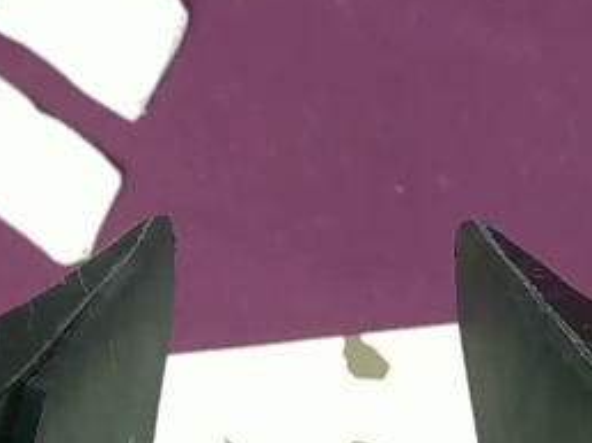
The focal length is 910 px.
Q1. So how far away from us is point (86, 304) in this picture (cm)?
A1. 10.5cm

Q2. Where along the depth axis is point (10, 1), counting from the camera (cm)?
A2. 30.3cm

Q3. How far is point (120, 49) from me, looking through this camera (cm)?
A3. 29.6cm

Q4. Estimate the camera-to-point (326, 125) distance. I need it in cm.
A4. 28.6cm

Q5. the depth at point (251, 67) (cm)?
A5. 28.6cm

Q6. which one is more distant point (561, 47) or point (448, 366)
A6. point (448, 366)

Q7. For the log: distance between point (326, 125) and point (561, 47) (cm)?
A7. 7.6cm

